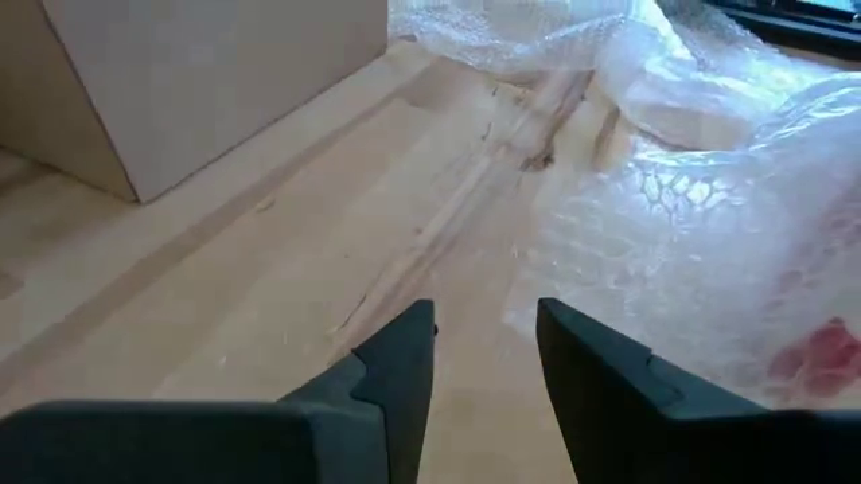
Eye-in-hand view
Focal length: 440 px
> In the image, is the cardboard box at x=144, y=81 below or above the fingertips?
above
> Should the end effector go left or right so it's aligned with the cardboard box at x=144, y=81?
left
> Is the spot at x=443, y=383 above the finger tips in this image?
no
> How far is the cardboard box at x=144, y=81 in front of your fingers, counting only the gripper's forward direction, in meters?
0.122
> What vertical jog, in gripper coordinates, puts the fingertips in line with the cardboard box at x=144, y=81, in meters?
up 0.059
